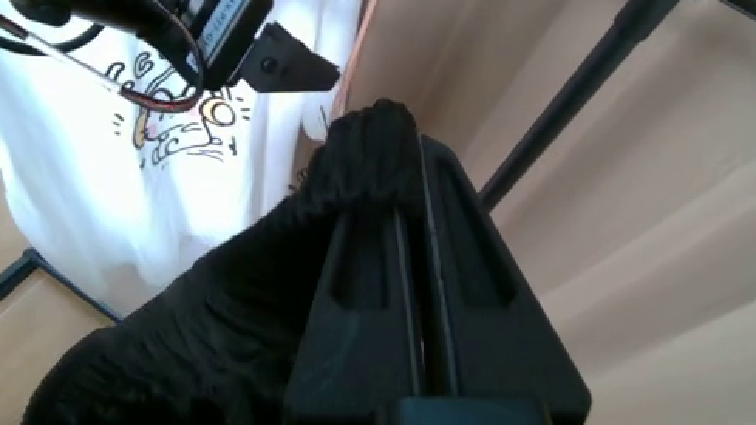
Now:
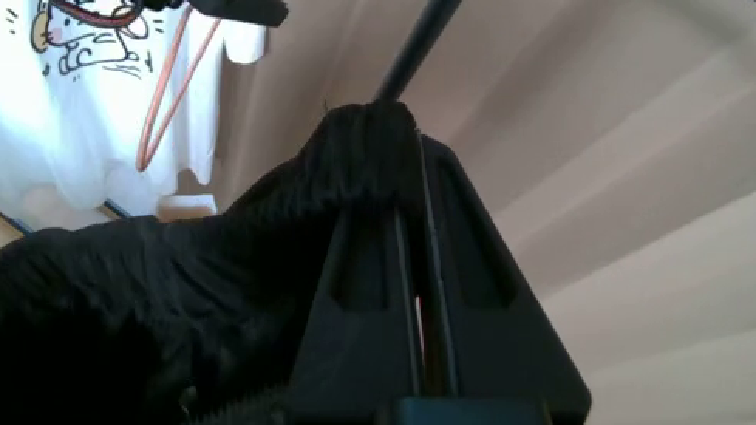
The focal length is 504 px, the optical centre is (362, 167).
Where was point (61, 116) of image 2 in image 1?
[149, 202]
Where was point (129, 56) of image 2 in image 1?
[212, 141]
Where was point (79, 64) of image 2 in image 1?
[167, 152]
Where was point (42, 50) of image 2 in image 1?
[140, 146]
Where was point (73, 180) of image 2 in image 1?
[154, 258]
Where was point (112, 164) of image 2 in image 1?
[186, 240]
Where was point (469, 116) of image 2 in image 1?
[550, 179]
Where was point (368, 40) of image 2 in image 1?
[442, 110]
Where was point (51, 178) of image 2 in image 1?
[133, 258]
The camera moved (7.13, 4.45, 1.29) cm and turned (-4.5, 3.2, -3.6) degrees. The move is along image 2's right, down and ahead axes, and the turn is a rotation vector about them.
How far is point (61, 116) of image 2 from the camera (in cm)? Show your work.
Match in image 1: (149, 202)
Lens distortion: small
With the camera's turn undone = (149, 202) rotated by (4.5, -3.2, 3.6) degrees = (115, 148)
Parallax in x = 115 - 61 = 54 px
Pixels from centre = 115 - 362 = -247 px
Depth = (focal length * move right - pixels from centre * move ahead) / parallax = (504 * 7.13 - (-247) * 1.29) / 54 = (3593.52 - (-318.63)) / 54 = 3912.15 / 54 = 72.4 cm
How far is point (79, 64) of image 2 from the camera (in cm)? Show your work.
Match in image 1: (167, 152)
Lens distortion: small
With the camera's turn undone = (167, 152) rotated by (4.5, -3.2, 3.6) degrees = (135, 98)
Parallax in x = 135 - 79 = 56 px
Pixels from centre = 135 - 362 = -227 px
Depth = (focal length * move right - pixels from centre * move ahead) / parallax = (504 * 7.13 - (-227) * 1.29) / 56 = (3593.52 - (-292.83)) / 56 = 3886.35 / 56 = 69.4 cm
